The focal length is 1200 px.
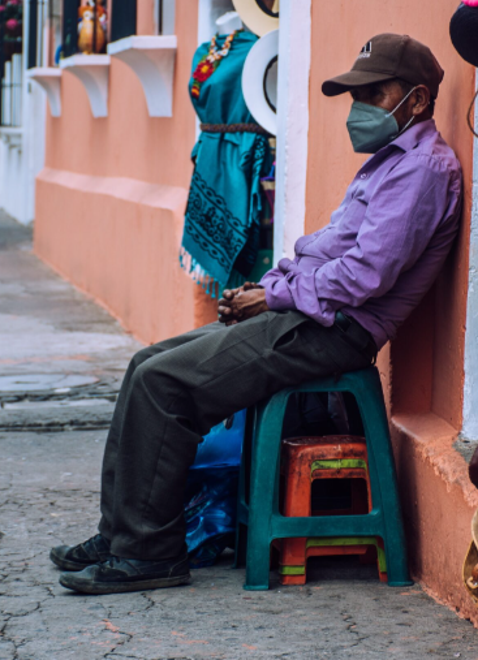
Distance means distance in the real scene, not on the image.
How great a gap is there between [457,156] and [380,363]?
797mm

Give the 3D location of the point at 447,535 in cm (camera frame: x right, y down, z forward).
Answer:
(55, 54, 317)

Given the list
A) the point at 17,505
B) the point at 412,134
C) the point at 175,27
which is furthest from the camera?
the point at 175,27

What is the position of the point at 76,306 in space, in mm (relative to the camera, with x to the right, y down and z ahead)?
(-1206, -174, 8937)

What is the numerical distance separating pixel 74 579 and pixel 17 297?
6.30 metres

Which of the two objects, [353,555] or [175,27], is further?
[175,27]

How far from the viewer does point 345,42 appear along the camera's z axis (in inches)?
167

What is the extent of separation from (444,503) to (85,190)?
686cm

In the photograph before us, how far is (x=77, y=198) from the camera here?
1000 cm

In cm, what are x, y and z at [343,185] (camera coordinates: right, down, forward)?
(37, -51, 420)

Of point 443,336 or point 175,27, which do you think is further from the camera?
point 175,27

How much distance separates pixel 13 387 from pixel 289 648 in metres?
3.49

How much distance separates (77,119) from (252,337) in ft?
24.9

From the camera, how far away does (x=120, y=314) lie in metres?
8.29

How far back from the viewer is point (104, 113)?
30.0ft

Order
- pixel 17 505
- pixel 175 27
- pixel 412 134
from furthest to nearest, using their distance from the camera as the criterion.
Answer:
pixel 175 27 > pixel 17 505 > pixel 412 134

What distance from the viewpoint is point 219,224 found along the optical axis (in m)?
5.21

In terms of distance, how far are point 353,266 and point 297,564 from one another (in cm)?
86

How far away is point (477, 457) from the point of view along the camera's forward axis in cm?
250

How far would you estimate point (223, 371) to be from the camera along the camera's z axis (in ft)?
10.7

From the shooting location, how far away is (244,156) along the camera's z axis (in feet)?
16.9

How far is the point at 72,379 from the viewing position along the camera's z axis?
629 centimetres
